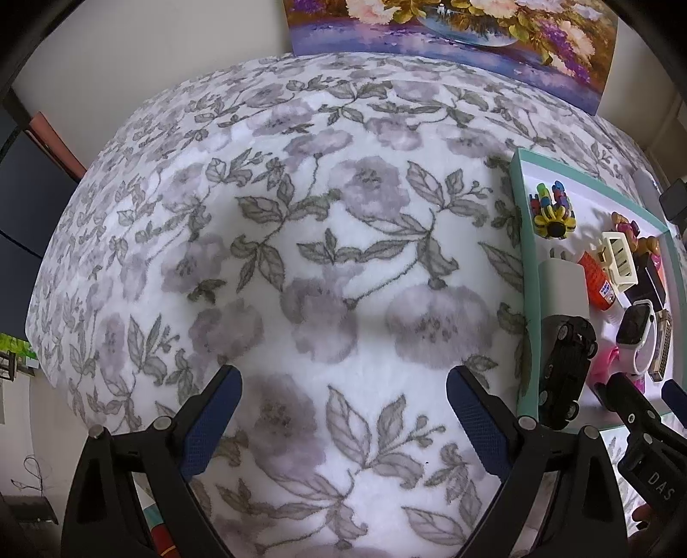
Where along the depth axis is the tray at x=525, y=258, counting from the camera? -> ~162 millimeters
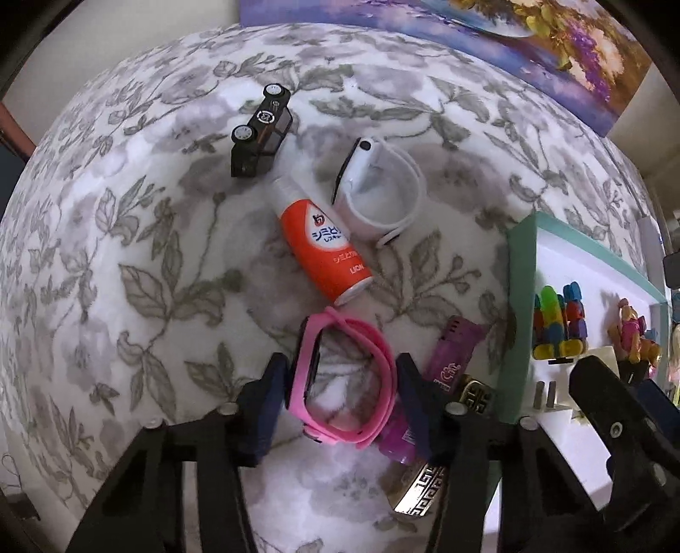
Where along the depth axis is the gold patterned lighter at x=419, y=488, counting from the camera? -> ~98 millimeters
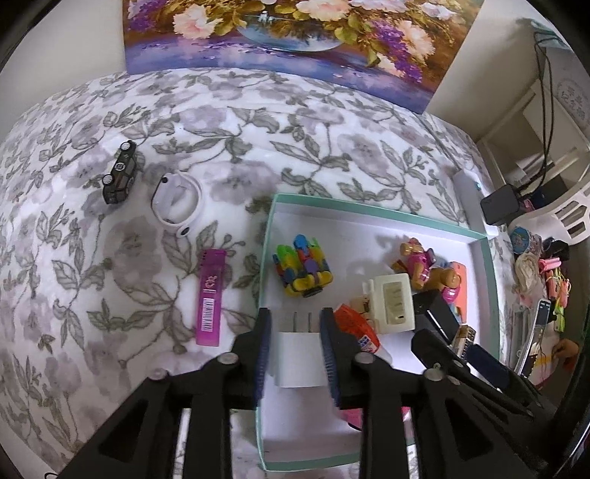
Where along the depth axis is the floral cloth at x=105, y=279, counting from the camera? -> ~163 millimeters
